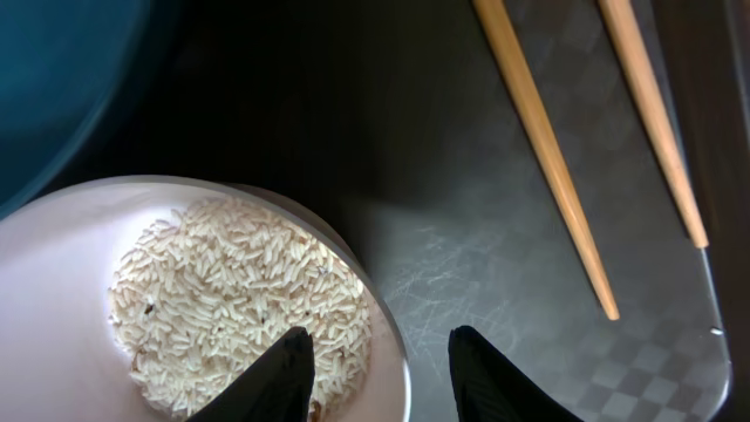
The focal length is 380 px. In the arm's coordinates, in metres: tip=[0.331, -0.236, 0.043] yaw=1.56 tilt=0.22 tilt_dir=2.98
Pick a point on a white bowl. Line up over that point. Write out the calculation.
White bowl: pixel (68, 235)
Going straight down, the gripper lands at: (372, 288)
Gap right in the picture ≈ -0.093 m
Gap up in the picture ≈ 0.021 m
Picture right, in the arm's axes = (cos(yaw), sin(yaw)) = (cos(1.56), sin(1.56)) = (0.011, 1.000)
Picture up, in the arm's axes = (-sin(yaw), cos(yaw)) = (-1.000, 0.011)
Move = gap right × picture right + gap up × picture up = -0.093 × (0.011, 1.000) + 0.021 × (-1.000, 0.011) = (-0.022, -0.093) m
Target = tip + move = (0.331, -0.236) + (-0.022, -0.093) = (0.309, -0.329) m
Length of the move = √((-0.022)² + (-0.093)²) = 0.096 m
Lined up to begin with (within 0.02 m)? 0.096 ≥ 0.02, so no
